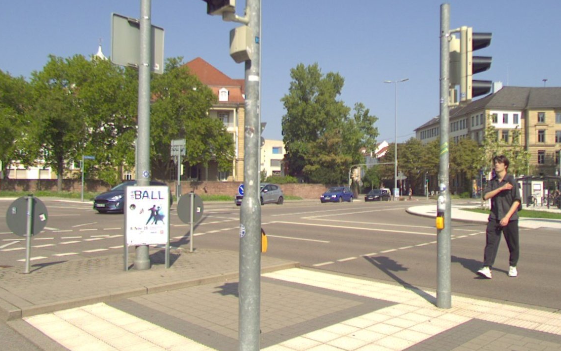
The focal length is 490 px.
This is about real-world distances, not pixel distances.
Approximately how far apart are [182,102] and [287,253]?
188ft

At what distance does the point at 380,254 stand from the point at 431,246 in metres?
1.82

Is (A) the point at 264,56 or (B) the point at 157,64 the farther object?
(B) the point at 157,64

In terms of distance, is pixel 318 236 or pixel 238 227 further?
pixel 238 227

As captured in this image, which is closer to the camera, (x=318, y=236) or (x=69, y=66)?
(x=318, y=236)

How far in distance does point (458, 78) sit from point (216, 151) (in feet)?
212

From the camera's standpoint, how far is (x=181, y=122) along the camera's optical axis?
66.0 metres

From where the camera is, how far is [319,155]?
259 feet

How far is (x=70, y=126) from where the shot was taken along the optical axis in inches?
1955

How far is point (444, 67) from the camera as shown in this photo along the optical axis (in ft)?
18.9

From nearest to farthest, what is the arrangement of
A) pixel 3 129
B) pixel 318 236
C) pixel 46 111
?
1. pixel 318 236
2. pixel 46 111
3. pixel 3 129

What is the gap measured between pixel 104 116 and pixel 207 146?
1576cm

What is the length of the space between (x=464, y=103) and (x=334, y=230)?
9544 millimetres

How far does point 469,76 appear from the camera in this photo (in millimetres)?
5513

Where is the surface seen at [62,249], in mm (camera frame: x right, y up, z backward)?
(-4847, -1611, -11032)

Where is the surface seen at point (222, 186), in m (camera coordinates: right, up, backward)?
(-8.15, -1.55, -69.60)

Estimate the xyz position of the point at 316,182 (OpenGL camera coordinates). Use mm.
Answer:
(5617, -1009, -76228)

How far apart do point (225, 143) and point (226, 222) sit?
52462 mm

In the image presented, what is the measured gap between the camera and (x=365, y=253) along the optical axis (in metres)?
10.1

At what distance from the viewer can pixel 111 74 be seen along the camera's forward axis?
211ft

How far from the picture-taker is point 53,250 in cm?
1105

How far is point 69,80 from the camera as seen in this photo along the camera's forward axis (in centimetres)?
6818

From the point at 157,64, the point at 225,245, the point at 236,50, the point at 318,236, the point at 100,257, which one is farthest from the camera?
the point at 318,236
